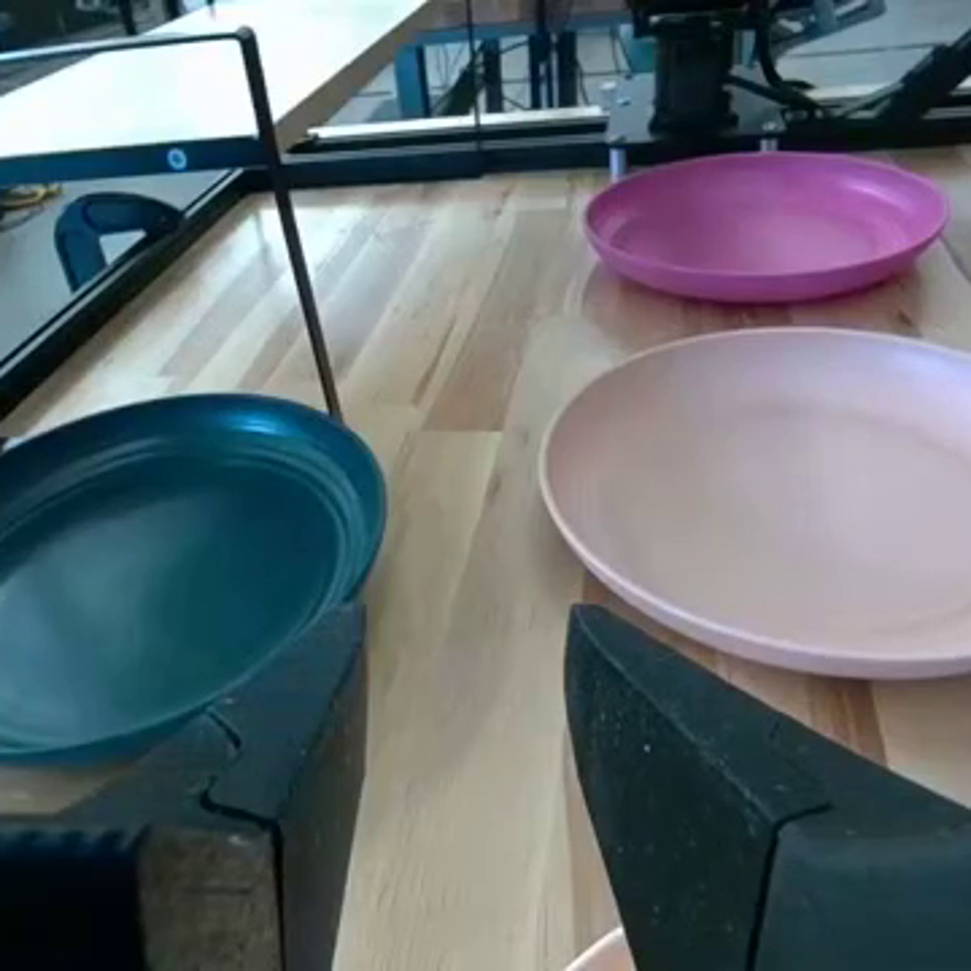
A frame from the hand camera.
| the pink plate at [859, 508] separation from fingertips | 26.8 cm |
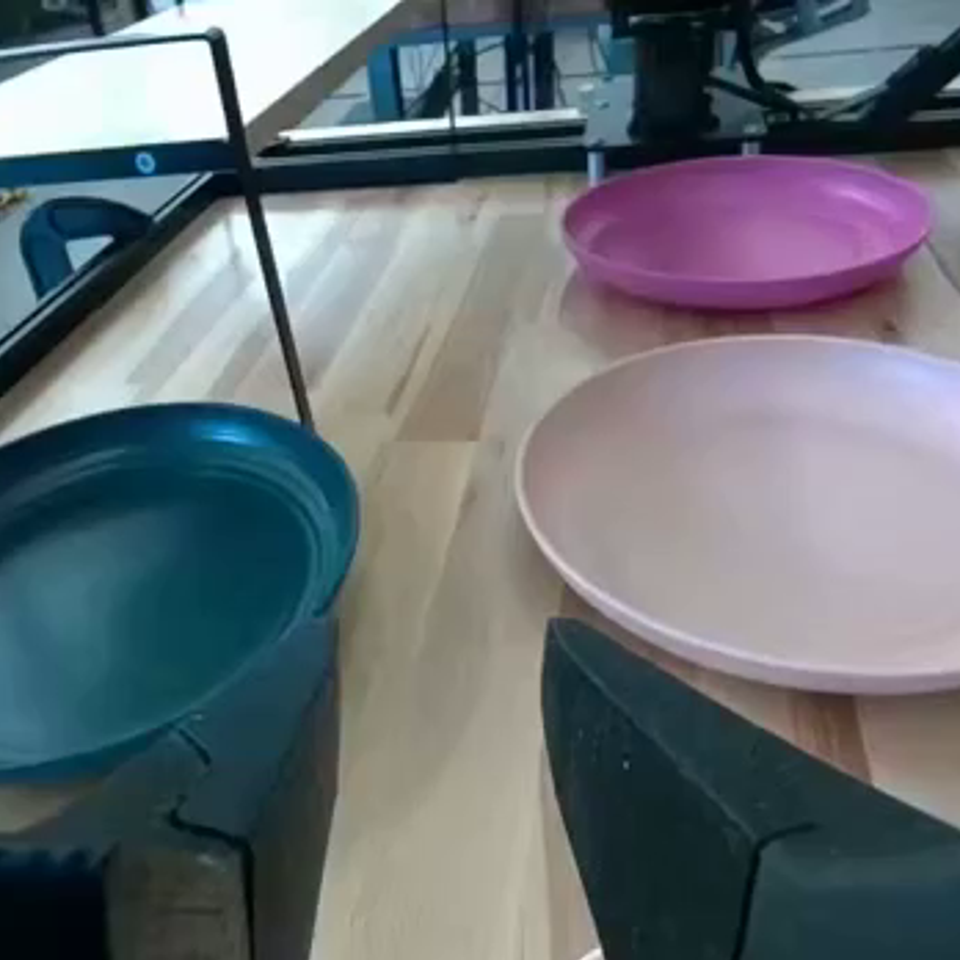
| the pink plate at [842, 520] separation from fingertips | 26.8 cm |
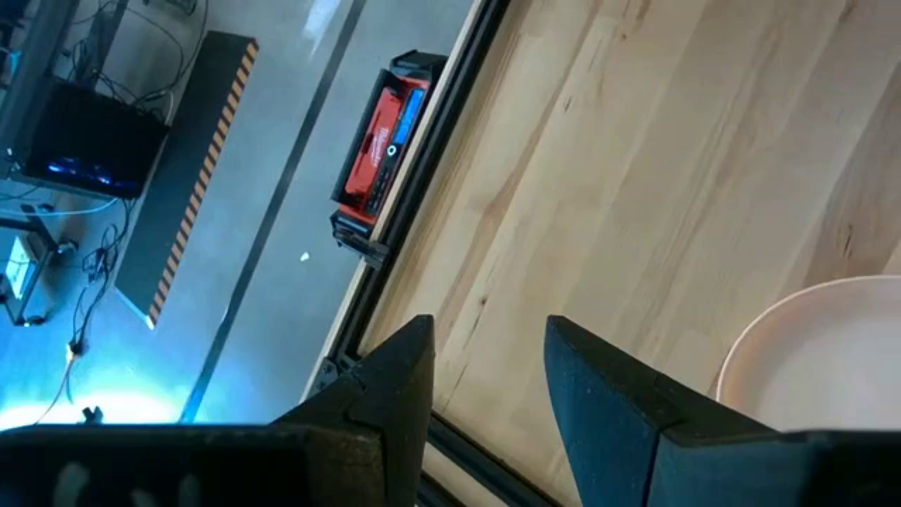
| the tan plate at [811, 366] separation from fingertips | 30.7 cm |
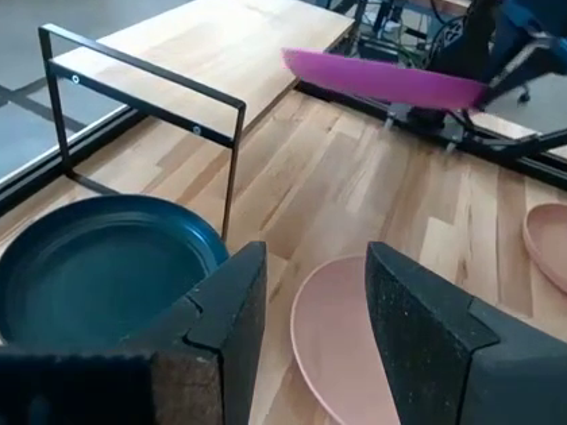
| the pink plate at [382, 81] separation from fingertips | 27.1 cm |
